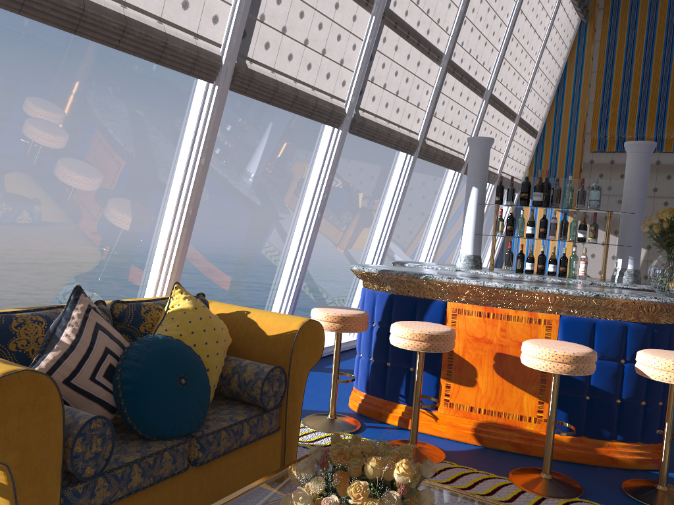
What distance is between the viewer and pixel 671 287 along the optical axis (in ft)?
11.4

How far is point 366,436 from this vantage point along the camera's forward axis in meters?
3.77

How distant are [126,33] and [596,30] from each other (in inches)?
348

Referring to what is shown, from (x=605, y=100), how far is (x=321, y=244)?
18.5 meters

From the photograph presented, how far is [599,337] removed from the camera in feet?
11.6

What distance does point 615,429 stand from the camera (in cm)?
357

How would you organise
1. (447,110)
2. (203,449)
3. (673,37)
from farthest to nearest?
(673,37) → (447,110) → (203,449)

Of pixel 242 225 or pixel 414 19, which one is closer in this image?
pixel 414 19

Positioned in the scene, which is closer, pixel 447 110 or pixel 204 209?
pixel 447 110

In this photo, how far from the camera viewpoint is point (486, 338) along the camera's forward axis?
12.3 ft

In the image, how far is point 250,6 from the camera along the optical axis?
3.66m

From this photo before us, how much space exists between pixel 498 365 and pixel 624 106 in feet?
23.5

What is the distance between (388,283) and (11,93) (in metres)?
21.0

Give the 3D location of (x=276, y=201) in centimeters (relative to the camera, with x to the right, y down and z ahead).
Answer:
(-319, -250, 2554)

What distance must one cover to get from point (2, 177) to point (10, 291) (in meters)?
4.02

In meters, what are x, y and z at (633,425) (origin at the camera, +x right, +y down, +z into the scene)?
(1.73, 1.02, 3.55)

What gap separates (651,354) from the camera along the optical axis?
10.3 feet

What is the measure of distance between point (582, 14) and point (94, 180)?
18115 mm

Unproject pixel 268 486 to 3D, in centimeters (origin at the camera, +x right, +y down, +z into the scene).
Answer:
(-33, 93, 238)

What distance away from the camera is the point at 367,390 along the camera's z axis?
4.18 meters

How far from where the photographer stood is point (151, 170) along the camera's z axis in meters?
22.8

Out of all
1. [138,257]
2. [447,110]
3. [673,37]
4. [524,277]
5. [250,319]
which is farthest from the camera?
[138,257]

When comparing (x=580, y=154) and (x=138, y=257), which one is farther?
(x=138, y=257)
